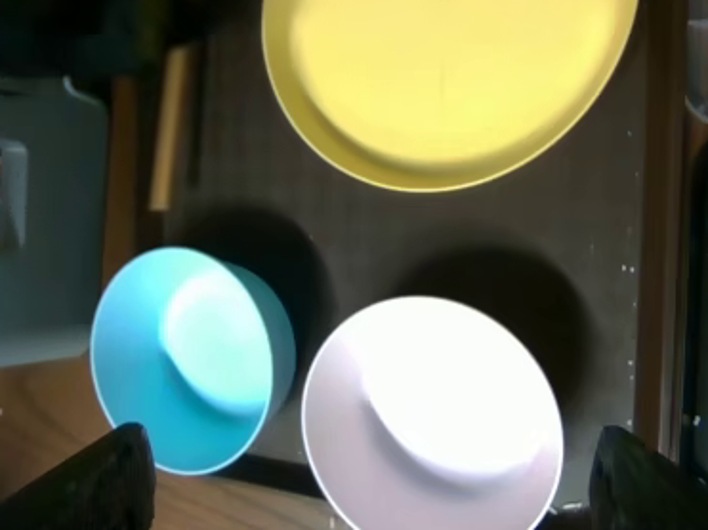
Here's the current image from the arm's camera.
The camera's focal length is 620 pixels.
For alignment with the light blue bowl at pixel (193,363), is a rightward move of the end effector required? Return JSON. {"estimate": false}
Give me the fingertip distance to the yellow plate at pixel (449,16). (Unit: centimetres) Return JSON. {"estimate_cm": 26.8}
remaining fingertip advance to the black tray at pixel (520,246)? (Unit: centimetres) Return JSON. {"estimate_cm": 20.4}
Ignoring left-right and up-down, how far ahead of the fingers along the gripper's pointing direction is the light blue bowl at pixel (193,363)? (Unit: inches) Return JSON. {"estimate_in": 9.5}
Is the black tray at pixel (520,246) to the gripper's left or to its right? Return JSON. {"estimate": "right"}
